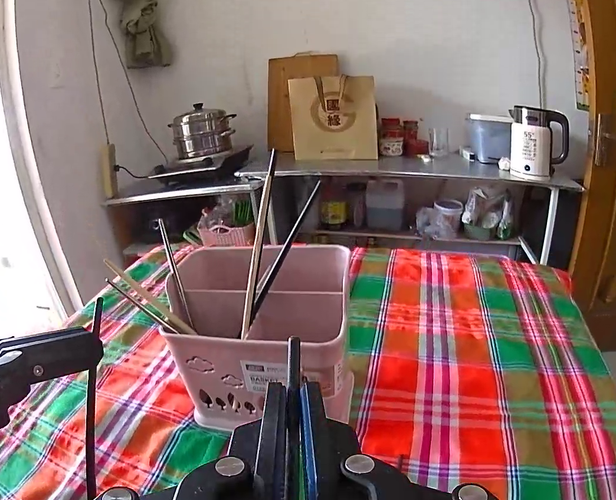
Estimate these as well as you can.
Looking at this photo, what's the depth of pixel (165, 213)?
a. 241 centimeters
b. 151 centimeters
b
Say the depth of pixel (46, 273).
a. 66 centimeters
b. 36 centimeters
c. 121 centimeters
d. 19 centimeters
c
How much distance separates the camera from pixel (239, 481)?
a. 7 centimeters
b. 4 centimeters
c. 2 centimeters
a
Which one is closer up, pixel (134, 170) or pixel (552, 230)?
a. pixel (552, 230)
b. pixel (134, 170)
a
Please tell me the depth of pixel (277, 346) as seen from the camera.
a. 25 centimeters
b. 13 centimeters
a
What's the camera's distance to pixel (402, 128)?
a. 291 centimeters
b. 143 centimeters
b
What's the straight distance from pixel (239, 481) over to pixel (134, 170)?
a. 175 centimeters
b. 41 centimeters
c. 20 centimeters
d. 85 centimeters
a
